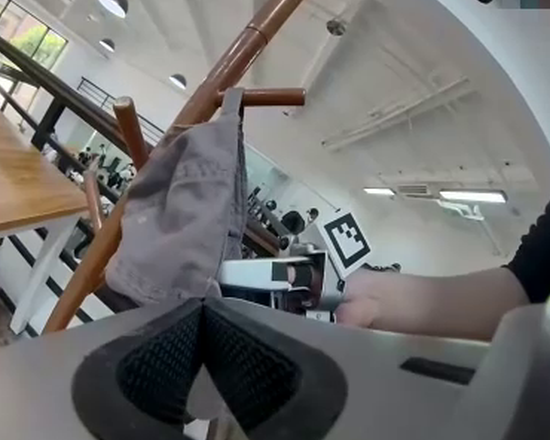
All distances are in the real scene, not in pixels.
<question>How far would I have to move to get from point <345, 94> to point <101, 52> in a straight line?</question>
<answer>21 feet</answer>
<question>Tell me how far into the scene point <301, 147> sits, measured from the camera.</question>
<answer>19 feet</answer>
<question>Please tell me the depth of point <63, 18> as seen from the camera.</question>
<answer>8 feet</answer>
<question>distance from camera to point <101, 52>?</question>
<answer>13 feet</answer>
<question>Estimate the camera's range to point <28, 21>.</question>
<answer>6 feet</answer>
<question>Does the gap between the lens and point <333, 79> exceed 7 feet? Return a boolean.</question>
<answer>true</answer>
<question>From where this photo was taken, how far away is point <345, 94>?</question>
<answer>13 feet</answer>
